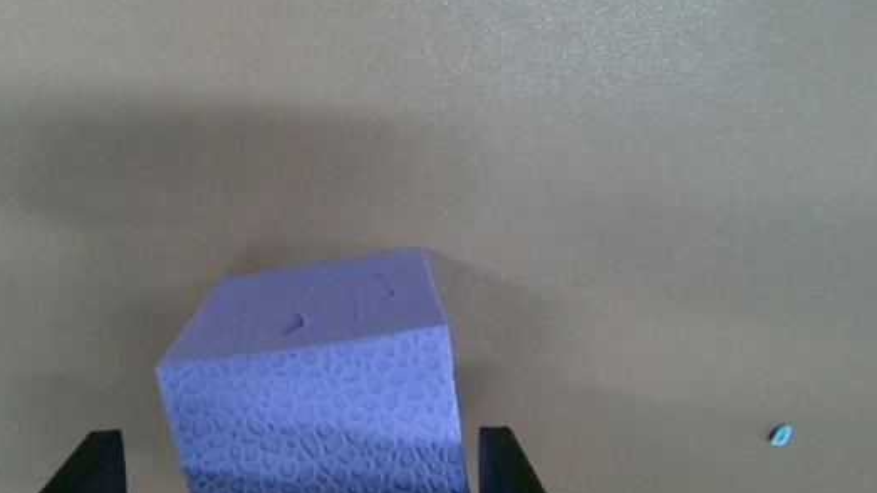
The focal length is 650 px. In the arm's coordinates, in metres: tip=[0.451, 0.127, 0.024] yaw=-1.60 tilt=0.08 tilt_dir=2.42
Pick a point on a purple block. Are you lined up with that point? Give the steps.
Purple block: at (317, 441)
Where the gripper would land: (301, 445)
Error right in the picture ~ 0.007 m
Error up in the picture ~ 0.018 m
Picture right, in the arm's axes = (cos(yaw), sin(yaw)) = (cos(-1.60), sin(-1.60)) = (-0.029, -1.000)
Picture up, in the arm's axes = (-sin(yaw), cos(yaw)) = (1.000, -0.029)
Move = error right * picture right + error up * picture up = 0.007 * (-0.029, -1.000) + 0.018 * (1.000, -0.029) = (0.018, -0.008) m
Target = tip + move = (0.451, 0.127) + (0.018, -0.008) = (0.469, 0.119) m
Distance to move = sqrt(0.018**2 + (-0.008)**2) = 0.01970 m
Lined up (within 0.02 m)? 0.01970 < 0.02, so yes
